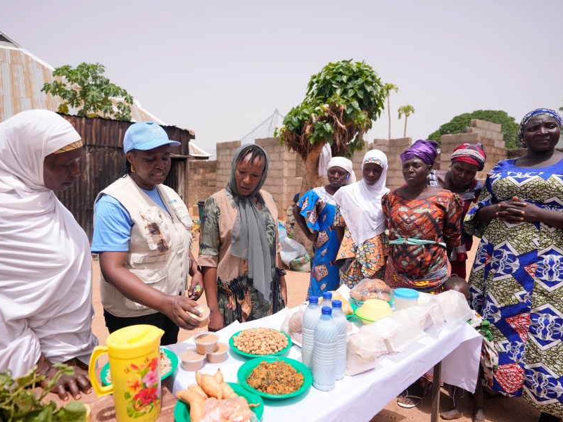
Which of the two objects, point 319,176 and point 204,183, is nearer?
point 319,176

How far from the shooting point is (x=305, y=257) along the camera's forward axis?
723cm

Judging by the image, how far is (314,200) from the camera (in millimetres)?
3840

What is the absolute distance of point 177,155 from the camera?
9063 millimetres

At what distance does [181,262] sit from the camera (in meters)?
2.03

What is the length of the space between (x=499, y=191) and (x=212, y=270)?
7.01 feet

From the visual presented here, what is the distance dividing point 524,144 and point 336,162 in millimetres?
1885

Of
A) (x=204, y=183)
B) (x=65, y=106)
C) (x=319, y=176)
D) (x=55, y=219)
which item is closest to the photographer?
(x=55, y=219)

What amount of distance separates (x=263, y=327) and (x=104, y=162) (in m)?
7.65

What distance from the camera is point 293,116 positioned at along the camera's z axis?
6224mm

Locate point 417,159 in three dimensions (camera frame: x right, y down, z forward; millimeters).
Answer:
(1074, -409, 2767)

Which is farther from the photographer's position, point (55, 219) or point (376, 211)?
point (376, 211)

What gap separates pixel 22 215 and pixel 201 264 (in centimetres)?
99

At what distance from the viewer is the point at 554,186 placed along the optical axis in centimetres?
236

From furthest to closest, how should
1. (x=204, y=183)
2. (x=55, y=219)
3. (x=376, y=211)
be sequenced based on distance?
1. (x=204, y=183)
2. (x=376, y=211)
3. (x=55, y=219)

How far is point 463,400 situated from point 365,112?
459cm

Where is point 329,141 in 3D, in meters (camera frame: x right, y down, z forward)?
(0.82, -1.20, 6.03)

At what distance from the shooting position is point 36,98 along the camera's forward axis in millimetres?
12939

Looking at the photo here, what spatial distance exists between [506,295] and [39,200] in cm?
295

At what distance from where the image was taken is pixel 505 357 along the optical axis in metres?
2.58

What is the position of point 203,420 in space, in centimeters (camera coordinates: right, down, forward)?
(-25, 67, 110)

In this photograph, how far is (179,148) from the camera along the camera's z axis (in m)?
9.68
